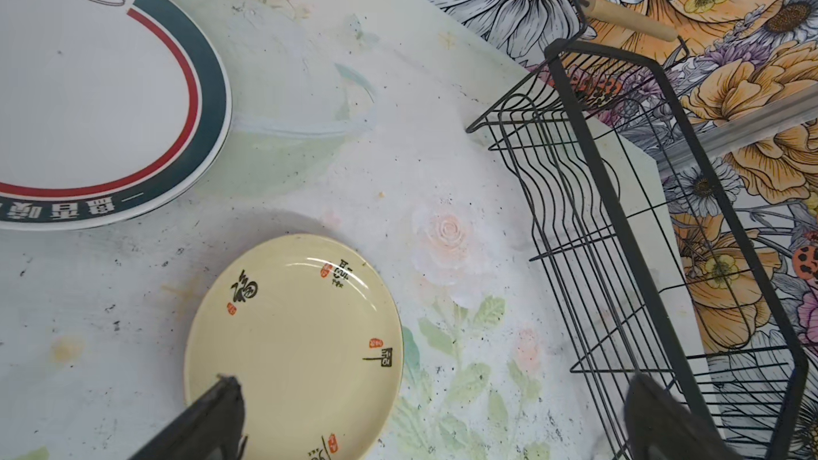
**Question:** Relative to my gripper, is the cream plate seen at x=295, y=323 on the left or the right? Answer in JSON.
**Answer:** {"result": "left"}

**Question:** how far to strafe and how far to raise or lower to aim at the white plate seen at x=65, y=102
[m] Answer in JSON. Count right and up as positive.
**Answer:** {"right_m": -0.226, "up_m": 0.020}

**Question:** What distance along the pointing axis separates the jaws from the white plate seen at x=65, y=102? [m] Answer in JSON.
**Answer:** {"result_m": 0.175}

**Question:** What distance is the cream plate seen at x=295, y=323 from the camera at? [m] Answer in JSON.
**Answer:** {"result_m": 0.282}

